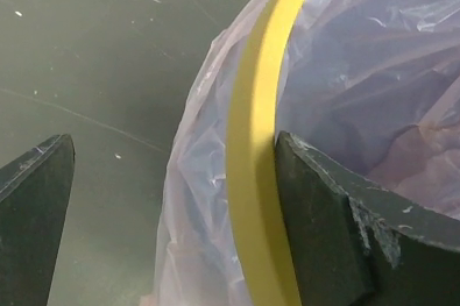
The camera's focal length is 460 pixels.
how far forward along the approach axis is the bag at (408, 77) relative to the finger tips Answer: Approximately 13.5 centimetres.
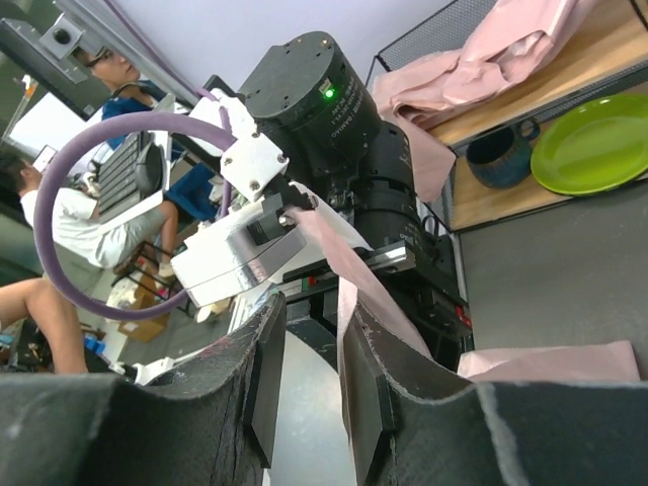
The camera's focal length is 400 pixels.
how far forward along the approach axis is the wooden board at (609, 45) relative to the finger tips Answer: Approximately 31.4 centimetres.
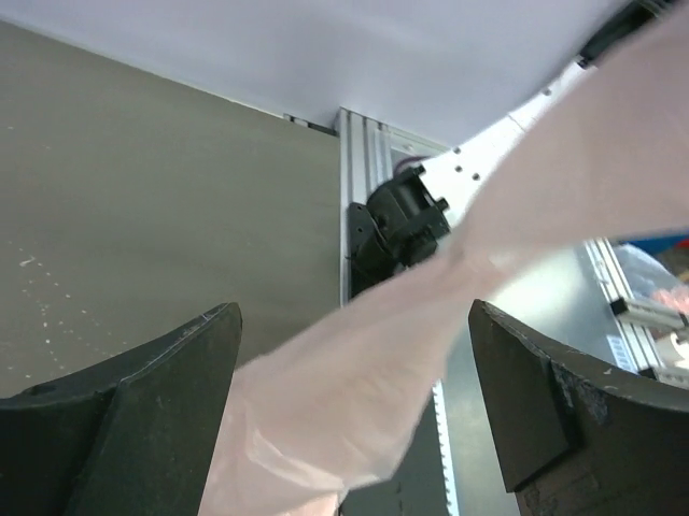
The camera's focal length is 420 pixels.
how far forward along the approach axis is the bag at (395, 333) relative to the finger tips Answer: Approximately 1.7 centimetres.
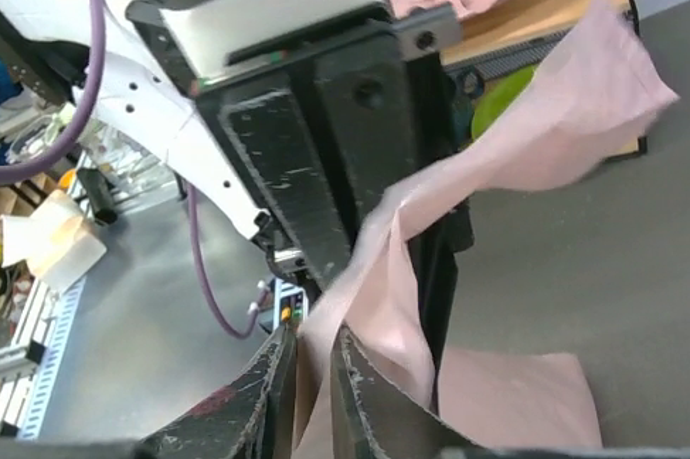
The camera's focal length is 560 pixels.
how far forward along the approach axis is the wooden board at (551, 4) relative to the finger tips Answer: Approximately 37.2 centimetres.
